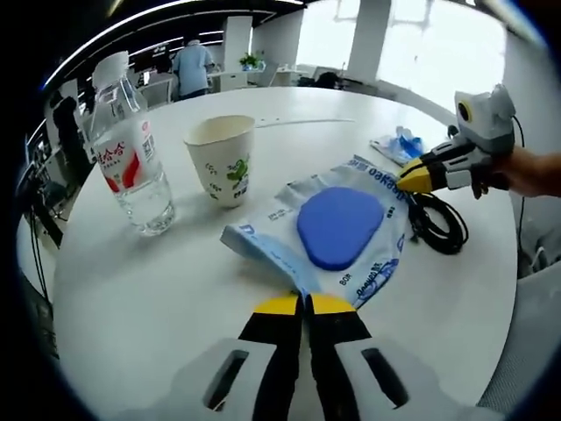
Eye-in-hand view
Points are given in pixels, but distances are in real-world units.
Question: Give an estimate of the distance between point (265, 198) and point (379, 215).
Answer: 0.126 meters.

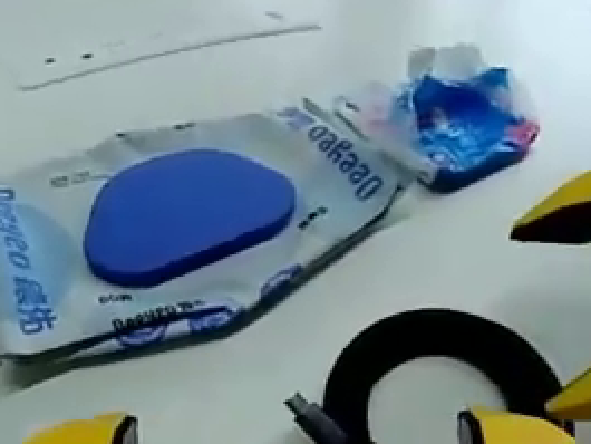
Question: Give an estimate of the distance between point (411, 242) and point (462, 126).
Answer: 0.121 meters.

